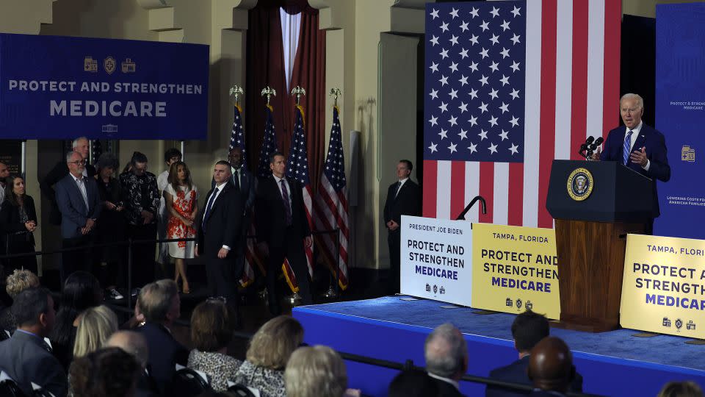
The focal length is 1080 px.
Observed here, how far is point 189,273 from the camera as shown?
476 inches

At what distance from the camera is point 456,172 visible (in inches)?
390

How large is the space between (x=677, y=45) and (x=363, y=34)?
3445mm

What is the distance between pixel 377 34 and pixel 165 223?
303cm

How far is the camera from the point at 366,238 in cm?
1183

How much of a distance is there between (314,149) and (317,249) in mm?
1235

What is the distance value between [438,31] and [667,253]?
13.3 feet

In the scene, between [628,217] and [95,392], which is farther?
[628,217]

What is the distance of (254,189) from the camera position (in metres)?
10.4

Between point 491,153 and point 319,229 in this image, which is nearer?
point 491,153

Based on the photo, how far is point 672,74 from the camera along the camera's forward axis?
394 inches

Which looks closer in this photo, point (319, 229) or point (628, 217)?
point (628, 217)

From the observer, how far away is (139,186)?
10570 mm

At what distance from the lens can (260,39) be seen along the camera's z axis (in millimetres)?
12492

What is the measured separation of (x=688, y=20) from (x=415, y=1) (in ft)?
9.62

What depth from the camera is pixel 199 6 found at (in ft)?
39.9

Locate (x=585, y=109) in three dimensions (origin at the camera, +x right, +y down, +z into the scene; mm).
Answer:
(1972, -748, 9094)

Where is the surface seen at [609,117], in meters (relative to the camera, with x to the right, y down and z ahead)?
(2.14, -0.68, 8.95)

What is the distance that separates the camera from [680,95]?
996 centimetres

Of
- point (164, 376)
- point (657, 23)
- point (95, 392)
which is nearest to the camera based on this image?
point (95, 392)

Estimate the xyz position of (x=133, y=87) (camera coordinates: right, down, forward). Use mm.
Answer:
(-2234, -1134, 10961)

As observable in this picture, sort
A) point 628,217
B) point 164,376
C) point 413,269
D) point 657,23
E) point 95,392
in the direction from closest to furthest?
point 95,392, point 164,376, point 628,217, point 413,269, point 657,23

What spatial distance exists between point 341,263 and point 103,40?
3.35 metres
